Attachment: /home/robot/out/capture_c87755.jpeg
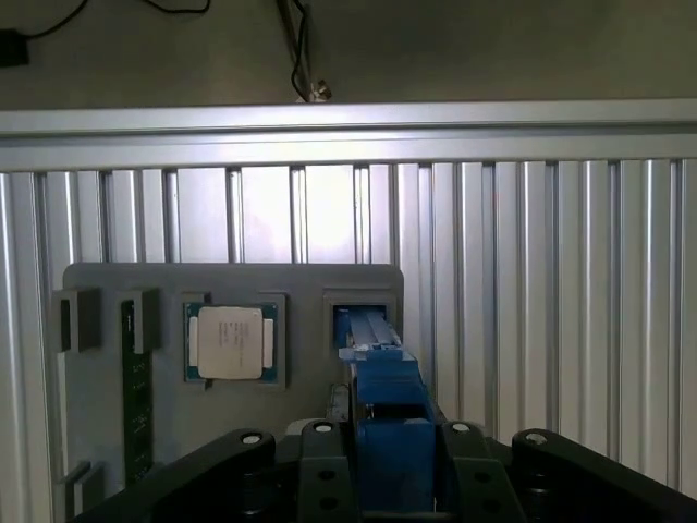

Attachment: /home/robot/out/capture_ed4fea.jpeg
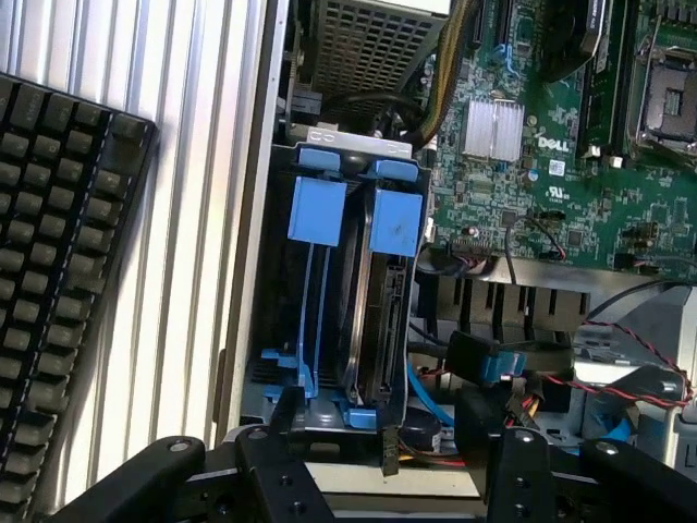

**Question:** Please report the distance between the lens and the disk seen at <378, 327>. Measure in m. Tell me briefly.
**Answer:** Maybe 0.187 m.

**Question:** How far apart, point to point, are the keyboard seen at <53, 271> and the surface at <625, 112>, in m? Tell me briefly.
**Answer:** That's roughly 0.443 m.

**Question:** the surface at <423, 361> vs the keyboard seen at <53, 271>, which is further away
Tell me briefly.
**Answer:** It's the keyboard seen at <53, 271>.

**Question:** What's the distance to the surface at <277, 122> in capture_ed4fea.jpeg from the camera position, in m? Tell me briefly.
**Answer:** It's 0.191 m away.

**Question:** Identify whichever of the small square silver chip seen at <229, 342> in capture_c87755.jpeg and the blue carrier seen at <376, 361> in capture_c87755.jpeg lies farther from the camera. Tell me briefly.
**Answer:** The small square silver chip is further away.

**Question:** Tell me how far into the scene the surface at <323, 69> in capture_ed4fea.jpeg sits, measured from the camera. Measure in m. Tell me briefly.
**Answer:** 0.231 m.

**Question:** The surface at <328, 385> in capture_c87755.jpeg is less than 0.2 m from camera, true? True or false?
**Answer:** false

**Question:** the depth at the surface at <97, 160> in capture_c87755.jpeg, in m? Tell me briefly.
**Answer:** 0.262 m or so.

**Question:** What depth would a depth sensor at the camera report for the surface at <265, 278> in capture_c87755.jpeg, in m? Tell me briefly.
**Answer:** I'd say 0.260 m.

